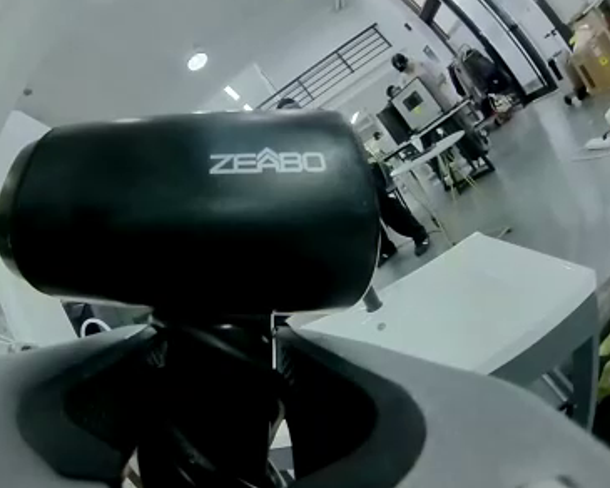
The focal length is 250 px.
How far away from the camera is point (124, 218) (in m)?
0.063

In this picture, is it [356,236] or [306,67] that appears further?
[306,67]

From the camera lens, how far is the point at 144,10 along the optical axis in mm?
2563

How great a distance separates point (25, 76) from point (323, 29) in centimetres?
622.0

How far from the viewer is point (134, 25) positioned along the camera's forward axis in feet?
8.769

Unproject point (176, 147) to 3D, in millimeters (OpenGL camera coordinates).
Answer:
(-41, 32, -71)

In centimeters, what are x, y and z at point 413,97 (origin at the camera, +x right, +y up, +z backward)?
(116.4, 138.9, -232.5)

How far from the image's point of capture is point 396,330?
58.0cm

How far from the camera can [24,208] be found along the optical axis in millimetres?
51

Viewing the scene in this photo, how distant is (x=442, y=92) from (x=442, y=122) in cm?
32.6

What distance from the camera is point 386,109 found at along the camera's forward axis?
2.704 metres

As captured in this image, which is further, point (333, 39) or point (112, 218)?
point (333, 39)

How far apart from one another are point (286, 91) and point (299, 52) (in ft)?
3.398

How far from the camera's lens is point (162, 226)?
6.7 centimetres

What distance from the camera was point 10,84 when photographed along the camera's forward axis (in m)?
0.633

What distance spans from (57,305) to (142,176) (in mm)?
1704

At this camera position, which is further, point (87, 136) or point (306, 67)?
point (306, 67)

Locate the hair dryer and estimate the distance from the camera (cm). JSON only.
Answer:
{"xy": [189, 213], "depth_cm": 6.9}
